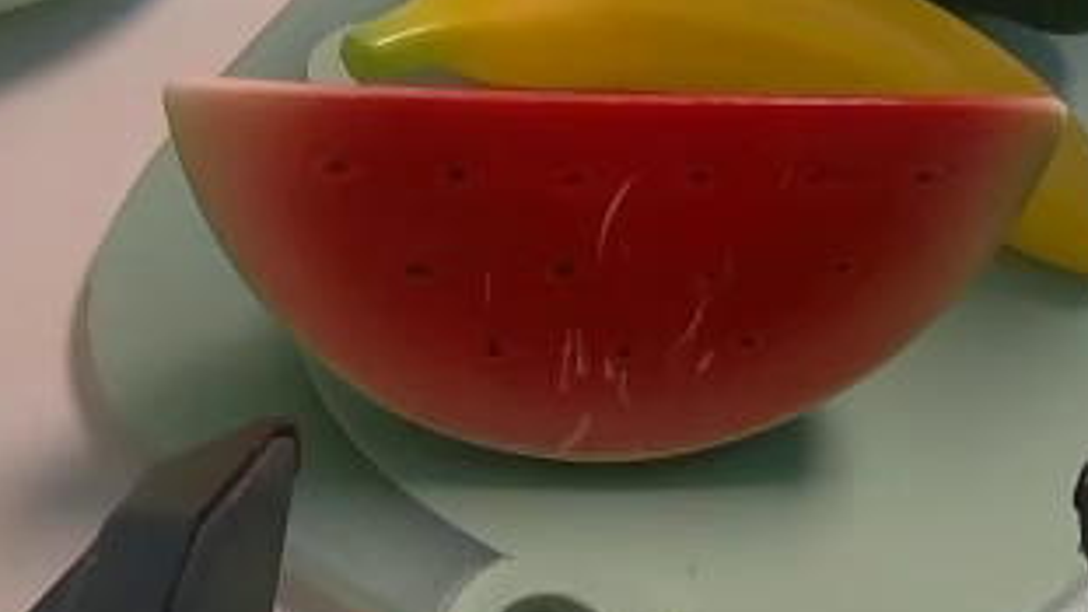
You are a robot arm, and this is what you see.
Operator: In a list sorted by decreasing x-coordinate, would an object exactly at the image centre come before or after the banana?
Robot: After.
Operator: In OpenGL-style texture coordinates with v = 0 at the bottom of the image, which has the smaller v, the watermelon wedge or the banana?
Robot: The watermelon wedge.
